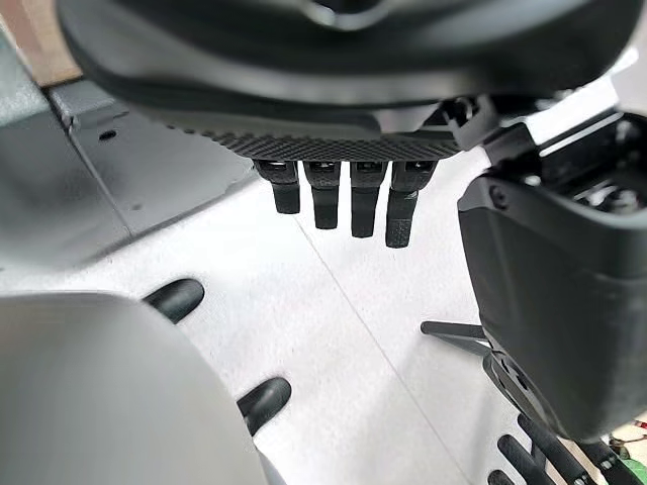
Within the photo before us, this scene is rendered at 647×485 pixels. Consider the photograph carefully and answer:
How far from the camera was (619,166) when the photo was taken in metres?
0.07

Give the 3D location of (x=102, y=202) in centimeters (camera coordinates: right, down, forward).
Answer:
(-21.2, -4.4, 27.3)

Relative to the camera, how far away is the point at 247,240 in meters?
0.61

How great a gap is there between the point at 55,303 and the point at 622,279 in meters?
0.27

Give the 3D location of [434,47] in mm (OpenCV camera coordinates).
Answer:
(17, -37, 56)

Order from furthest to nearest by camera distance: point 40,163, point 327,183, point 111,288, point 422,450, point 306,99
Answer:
point 422,450, point 111,288, point 40,163, point 327,183, point 306,99

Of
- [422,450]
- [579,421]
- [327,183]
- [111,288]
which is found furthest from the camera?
[422,450]

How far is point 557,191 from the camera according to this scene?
0.08 meters

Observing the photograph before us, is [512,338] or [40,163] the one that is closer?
[512,338]

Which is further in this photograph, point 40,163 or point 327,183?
point 40,163

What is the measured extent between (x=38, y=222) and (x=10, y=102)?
0.13m

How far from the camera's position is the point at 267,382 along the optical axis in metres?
0.57

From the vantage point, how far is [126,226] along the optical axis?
382 millimetres

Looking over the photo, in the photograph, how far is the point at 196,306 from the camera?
53.0 cm

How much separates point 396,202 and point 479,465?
878 mm

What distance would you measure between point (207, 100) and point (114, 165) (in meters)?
0.22

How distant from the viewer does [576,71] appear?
61mm

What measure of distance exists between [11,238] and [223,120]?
0.28m

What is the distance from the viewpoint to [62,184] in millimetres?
215

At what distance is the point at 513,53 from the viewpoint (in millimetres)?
57

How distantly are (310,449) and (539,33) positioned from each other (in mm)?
687

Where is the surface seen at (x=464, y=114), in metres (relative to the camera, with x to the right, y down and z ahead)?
(0.029, -0.032, 0.071)

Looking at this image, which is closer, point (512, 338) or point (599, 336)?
point (599, 336)
